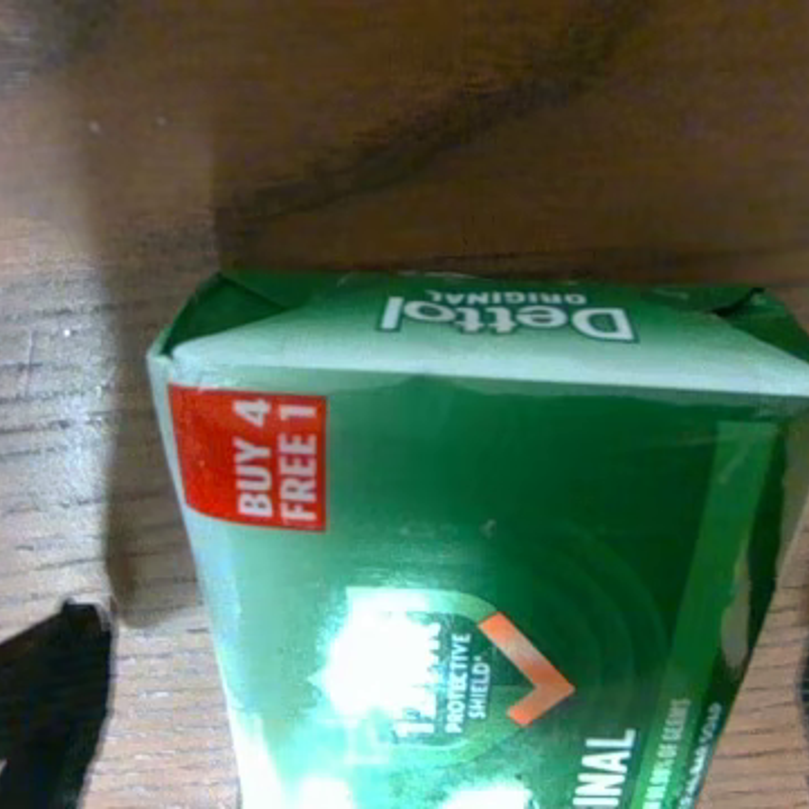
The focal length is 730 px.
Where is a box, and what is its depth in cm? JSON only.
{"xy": [497, 461], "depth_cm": 5.5}
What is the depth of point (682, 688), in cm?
6.5
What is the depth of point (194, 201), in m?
0.072
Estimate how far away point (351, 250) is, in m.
0.075
